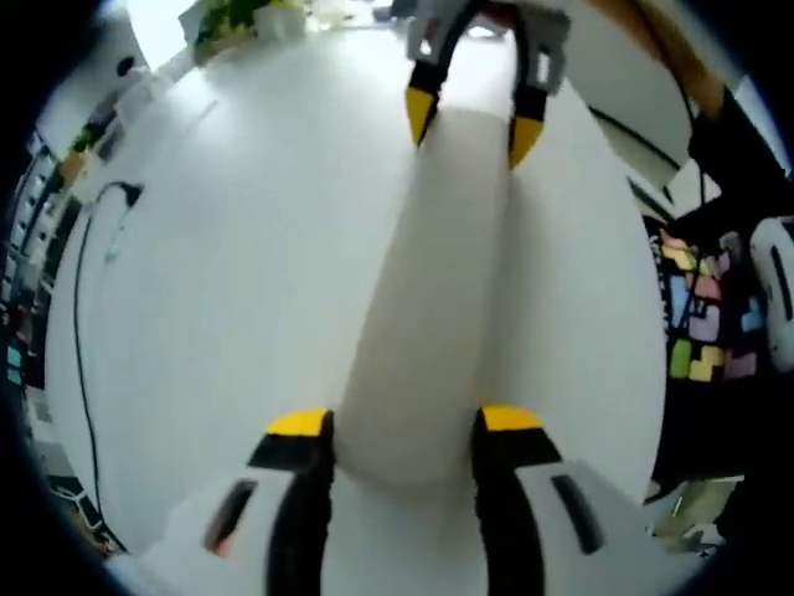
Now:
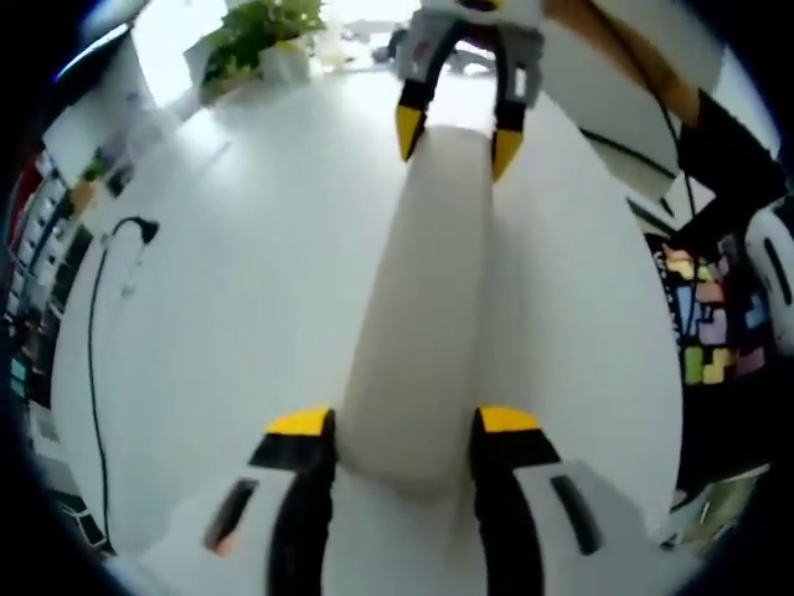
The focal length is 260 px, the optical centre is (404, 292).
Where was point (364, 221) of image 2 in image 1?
[354, 182]
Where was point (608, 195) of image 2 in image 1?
[615, 183]
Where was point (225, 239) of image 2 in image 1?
[209, 200]
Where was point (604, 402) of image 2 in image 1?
[592, 392]
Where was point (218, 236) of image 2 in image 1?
[203, 198]
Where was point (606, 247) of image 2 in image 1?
[607, 231]
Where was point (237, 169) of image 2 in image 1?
[226, 128]
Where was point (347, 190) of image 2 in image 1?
[339, 149]
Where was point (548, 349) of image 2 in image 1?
[540, 331]
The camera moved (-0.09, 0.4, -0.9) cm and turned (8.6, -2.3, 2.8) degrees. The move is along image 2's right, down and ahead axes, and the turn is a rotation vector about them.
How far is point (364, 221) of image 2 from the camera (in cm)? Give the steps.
Match in image 1: (354, 182)
Lens distortion: too large to triangulate
Estimated depth ≈ 19.1 cm
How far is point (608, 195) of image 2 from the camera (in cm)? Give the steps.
Match in image 1: (615, 183)
Lens distortion: too large to triangulate
Estimated depth ≈ 20.1 cm
